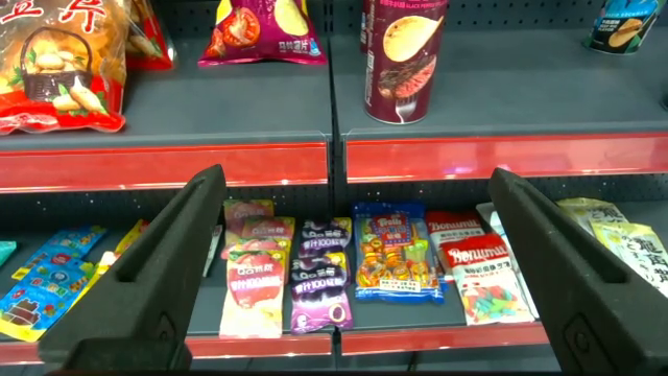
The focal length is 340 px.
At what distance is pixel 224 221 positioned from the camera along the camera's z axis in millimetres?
747

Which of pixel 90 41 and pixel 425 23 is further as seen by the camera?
pixel 90 41

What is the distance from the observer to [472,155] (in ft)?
1.06

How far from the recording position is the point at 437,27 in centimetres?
28.7

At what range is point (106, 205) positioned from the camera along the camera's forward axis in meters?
0.82

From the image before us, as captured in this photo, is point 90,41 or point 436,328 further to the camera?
point 436,328

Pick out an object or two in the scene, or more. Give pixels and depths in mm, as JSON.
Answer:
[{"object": "maroon can", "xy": [402, 57], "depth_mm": 297}]

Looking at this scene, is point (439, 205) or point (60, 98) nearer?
point (60, 98)

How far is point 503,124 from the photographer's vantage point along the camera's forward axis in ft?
1.09

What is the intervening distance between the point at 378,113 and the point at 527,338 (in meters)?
0.54

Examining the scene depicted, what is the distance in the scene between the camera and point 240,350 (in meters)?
0.62

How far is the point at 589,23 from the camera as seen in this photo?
0.54 meters

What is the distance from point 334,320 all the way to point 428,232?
27.1 centimetres

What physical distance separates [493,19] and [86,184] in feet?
1.97

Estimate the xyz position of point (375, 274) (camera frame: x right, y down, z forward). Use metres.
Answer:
(0.077, 0.151, 0.646)

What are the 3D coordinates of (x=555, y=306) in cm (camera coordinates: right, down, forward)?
(6.0, 3.0, 9.2)

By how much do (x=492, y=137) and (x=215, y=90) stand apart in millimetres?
309

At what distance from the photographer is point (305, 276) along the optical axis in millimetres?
670
